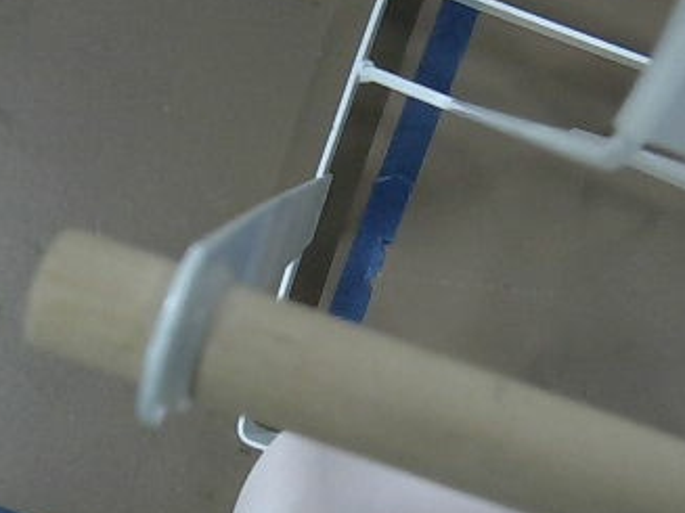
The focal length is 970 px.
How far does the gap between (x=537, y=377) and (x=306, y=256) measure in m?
0.073

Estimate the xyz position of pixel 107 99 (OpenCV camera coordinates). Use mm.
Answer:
(-64, -43, 273)

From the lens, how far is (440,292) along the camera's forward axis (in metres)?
0.270

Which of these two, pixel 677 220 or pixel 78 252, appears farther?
pixel 677 220

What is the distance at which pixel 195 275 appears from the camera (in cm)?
9.7

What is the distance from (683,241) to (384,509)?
0.152m

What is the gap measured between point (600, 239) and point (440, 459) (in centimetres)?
18.1

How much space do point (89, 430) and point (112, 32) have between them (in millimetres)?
112

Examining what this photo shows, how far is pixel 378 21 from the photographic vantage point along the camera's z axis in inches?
10.30

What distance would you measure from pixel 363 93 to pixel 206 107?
4.3 centimetres

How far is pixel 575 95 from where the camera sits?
0.262 metres

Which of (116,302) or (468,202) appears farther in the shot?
(468,202)

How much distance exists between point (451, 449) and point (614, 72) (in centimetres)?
18.8

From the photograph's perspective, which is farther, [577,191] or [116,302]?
[577,191]

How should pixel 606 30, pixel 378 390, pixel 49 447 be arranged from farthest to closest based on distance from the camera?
pixel 49 447
pixel 606 30
pixel 378 390

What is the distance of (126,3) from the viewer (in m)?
0.270

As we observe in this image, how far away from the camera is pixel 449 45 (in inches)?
10.39

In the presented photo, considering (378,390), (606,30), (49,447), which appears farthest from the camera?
(49,447)

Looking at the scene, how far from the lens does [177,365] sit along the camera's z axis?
0.315 ft

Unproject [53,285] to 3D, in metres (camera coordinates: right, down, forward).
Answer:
(-0.029, 0.003, 0.098)

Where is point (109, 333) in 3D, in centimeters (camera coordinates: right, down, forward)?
(-2.3, 0.8, 9.8)

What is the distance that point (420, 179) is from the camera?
0.268 m

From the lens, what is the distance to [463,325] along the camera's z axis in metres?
0.271
